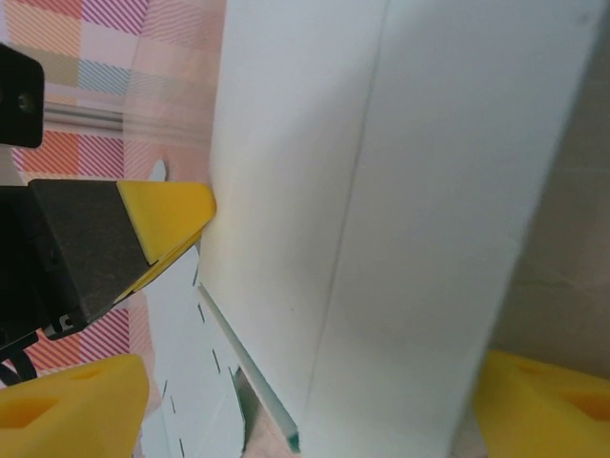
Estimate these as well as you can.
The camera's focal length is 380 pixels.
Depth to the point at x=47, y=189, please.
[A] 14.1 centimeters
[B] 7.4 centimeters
A

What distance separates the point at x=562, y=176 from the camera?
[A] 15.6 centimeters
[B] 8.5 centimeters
B

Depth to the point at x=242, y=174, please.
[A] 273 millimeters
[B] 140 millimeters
B

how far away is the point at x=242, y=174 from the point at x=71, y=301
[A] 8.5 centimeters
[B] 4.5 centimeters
A

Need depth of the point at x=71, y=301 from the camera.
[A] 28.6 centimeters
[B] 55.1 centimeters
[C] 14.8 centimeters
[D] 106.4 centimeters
C

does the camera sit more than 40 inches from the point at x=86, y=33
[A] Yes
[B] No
B

